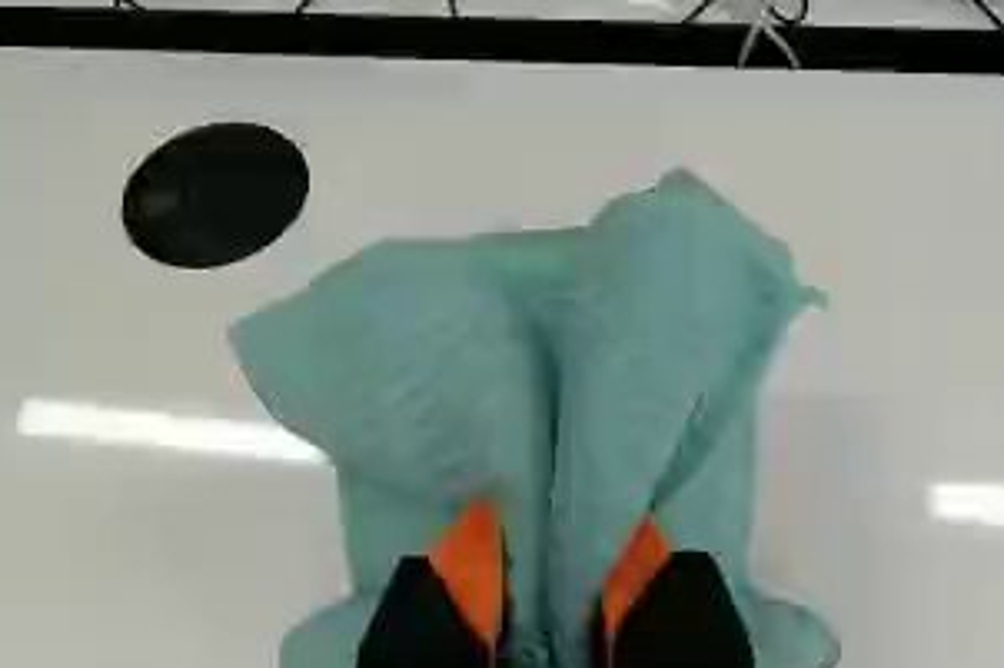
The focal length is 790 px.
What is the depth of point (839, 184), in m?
0.376
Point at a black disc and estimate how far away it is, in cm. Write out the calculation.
Position in the image: (214, 197)
Edges: (124, 196), (307, 196)
Apparent span = 307 - 124 = 183 px
Actual span ≈ 8.9 cm
Depth = focal length × actual span / apparent span = 790 × 8.9 / 183 = 38.4 cm
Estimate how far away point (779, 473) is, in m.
0.309
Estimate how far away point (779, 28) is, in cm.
42.5
